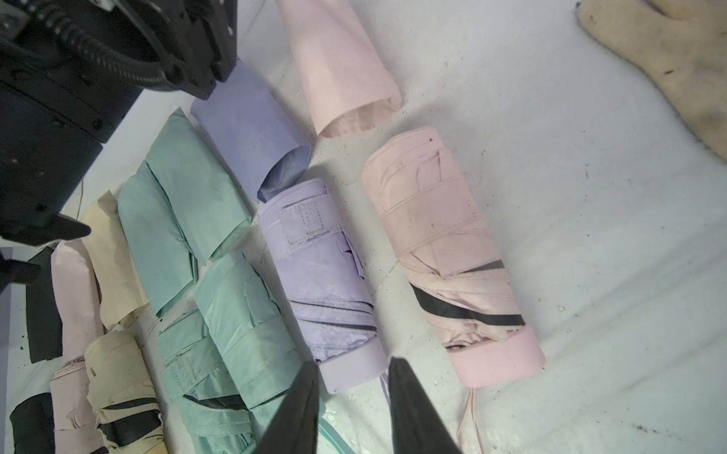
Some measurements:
### Report the depth value at the spot at pixel 214,258.
The camera is 29.3 cm from the spot at pixel 214,258.

### Who's farther from the camera here, the spot at pixel 241,117 or the spot at pixel 533,181?
I'd go with the spot at pixel 241,117.

### At what distance from the camera does the spot at pixel 259,258 appear?
28.0 cm.

### what is distance of the spot at pixel 553,431 to the camera
Around 17.8 cm.

### What is the distance between the spot at pixel 606,184 and the spot at pixel 214,258, measured point to point?
34.7 cm or so.

### Taking depth into account, what's the distance between the spot at pixel 420,159 and the spot at pixel 553,431?
It comes to 18.5 cm.

### How much distance lies between the spot at pixel 259,258 and the spot at pixel 533,181, point to point?
About 25.2 cm, straight-line.

